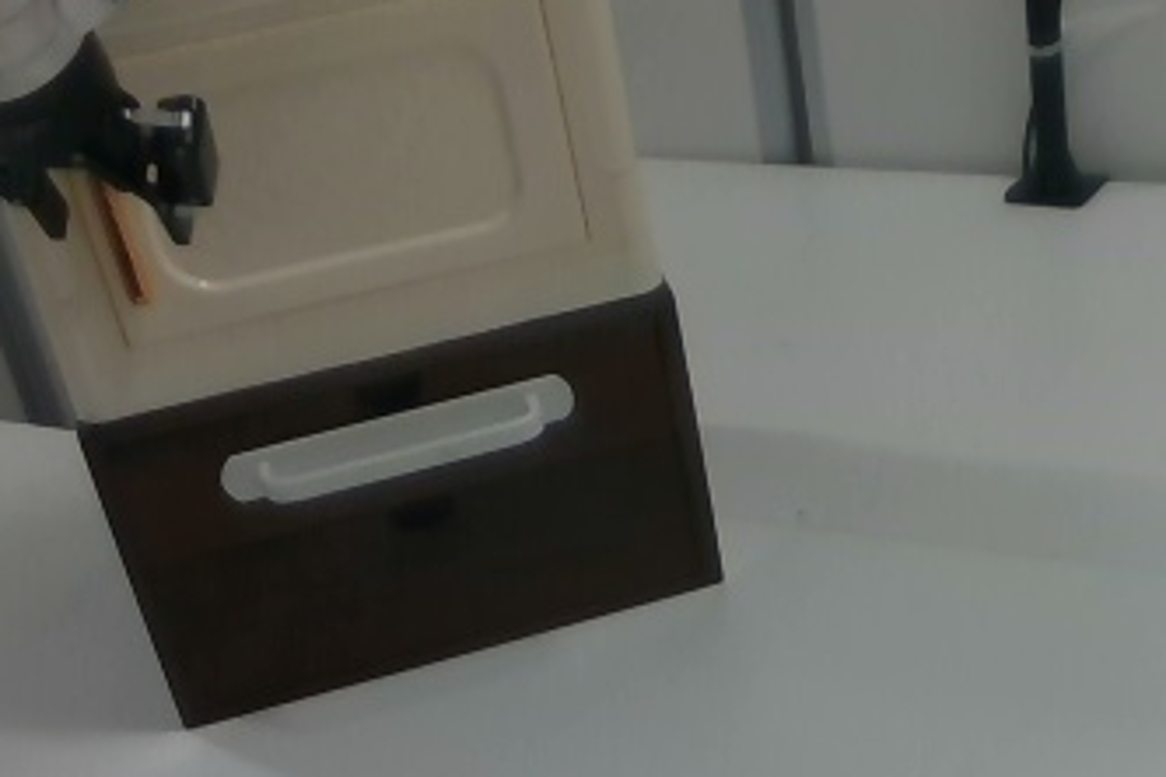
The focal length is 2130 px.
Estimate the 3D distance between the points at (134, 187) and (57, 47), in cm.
12.5
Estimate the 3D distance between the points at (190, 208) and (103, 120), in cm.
10.1
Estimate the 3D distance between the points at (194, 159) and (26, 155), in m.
0.080
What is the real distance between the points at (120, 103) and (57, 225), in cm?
12.8
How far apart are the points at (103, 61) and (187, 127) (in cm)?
5.0
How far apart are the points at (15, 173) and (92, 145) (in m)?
0.048
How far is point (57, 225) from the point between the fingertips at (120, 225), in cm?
3.1
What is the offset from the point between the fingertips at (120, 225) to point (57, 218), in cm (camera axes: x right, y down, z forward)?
-3.0, -0.2, -0.8
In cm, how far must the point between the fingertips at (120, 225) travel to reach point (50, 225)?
3.5
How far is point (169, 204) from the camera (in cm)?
107.3
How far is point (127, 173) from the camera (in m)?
1.043
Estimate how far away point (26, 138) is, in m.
0.974
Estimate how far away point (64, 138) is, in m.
0.983
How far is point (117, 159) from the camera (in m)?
1.036
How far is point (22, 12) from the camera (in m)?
0.898
